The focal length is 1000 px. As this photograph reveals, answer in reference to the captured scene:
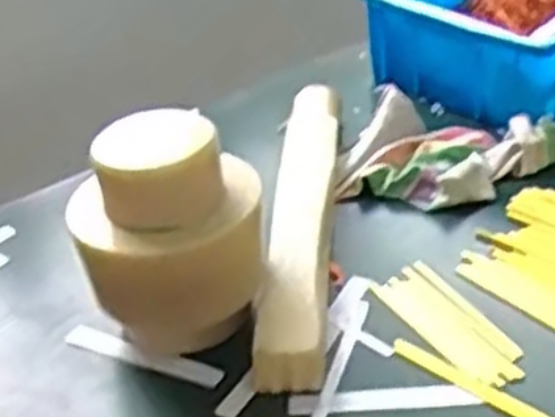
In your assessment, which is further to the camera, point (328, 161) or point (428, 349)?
point (328, 161)

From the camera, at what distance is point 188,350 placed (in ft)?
1.953

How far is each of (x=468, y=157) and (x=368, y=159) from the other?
0.074m

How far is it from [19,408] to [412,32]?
452mm

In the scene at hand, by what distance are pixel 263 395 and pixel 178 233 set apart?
4.08 inches

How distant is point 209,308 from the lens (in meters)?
0.580

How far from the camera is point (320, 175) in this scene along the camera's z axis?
0.754 meters

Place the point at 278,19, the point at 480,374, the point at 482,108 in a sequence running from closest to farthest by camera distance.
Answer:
the point at 480,374, the point at 482,108, the point at 278,19

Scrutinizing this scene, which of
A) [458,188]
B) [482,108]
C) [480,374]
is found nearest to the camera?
[480,374]

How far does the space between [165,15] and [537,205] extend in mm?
1118

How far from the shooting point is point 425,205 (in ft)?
2.361

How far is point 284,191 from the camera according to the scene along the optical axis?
2.349ft

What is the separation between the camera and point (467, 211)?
2.339 feet

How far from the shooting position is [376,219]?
2.387 feet

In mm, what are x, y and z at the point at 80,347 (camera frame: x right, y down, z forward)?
(-121, 86, 616)

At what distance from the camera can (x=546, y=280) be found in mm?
627

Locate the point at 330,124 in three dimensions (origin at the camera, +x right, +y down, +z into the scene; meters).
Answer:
(0.042, -0.066, 0.793)

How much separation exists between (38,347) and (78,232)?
0.271 feet

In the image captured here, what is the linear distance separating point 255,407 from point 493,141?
0.326m

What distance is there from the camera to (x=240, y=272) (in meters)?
0.576

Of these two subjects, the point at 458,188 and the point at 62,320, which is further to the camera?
the point at 458,188

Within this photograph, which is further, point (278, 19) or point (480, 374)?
point (278, 19)

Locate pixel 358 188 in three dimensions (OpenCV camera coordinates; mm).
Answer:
(60, -14, 738)
